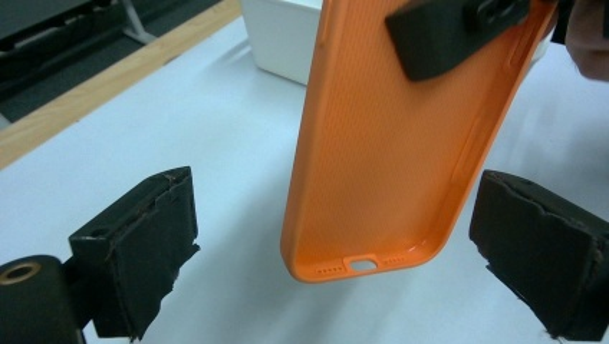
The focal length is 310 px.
Of the orange phone case at (402,144) and point (483,242), which has the smaller depth?
Answer:
point (483,242)
Estimate the true distance between the orange phone case at (402,144) and point (158,248). I need it in meters.
Answer:
approx. 0.086 m
Measure point (313,321) to point (85,78), straight line. I need it in meters.
Answer:
approx. 1.698 m
